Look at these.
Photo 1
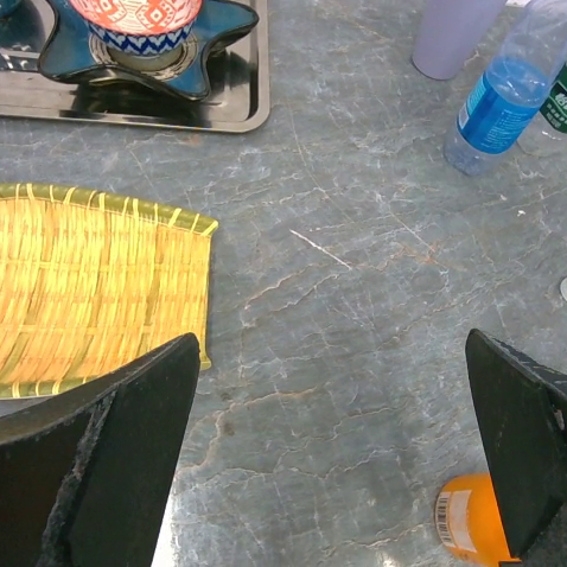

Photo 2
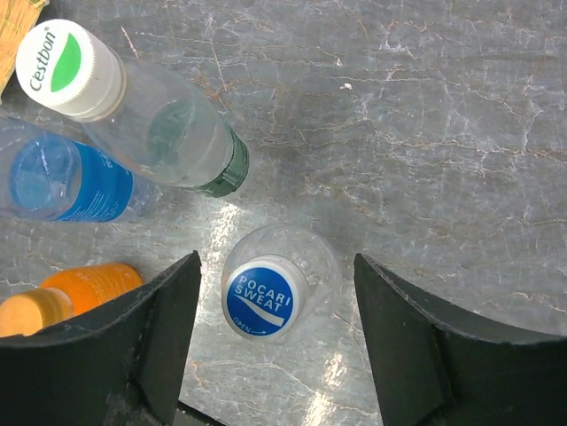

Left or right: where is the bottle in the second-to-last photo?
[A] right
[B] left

A

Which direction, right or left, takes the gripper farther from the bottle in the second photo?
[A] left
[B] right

B

